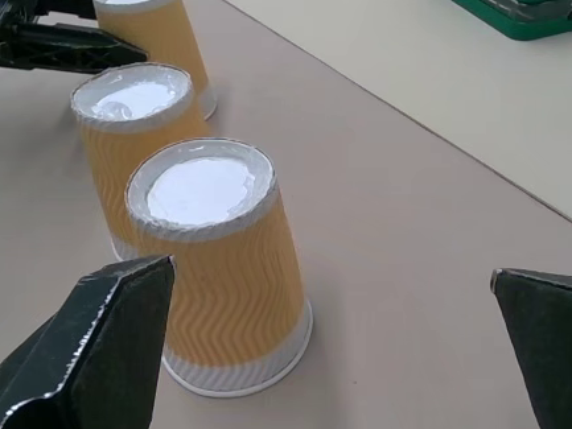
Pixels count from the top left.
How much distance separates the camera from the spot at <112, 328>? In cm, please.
7.0 cm
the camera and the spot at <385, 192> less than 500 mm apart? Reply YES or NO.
YES
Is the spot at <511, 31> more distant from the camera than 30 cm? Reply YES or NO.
YES
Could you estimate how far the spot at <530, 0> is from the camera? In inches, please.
16.5 in
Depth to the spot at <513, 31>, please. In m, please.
0.437 m
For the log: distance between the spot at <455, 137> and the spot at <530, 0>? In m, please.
0.167 m
